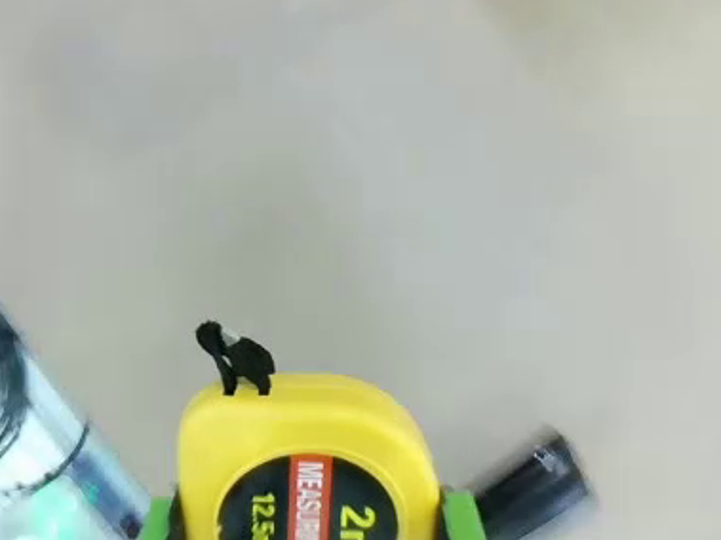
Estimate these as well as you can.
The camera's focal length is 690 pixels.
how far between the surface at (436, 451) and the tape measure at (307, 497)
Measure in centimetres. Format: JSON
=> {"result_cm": 31.1}
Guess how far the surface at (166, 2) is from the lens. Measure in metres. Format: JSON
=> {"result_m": 0.349}
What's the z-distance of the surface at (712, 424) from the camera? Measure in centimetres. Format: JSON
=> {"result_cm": 45.0}
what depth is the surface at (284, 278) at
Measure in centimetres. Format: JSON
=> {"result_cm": 38.9}
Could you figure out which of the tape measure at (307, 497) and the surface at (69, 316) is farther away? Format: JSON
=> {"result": "surface at (69, 316)"}
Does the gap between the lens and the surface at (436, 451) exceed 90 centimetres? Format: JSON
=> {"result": false}
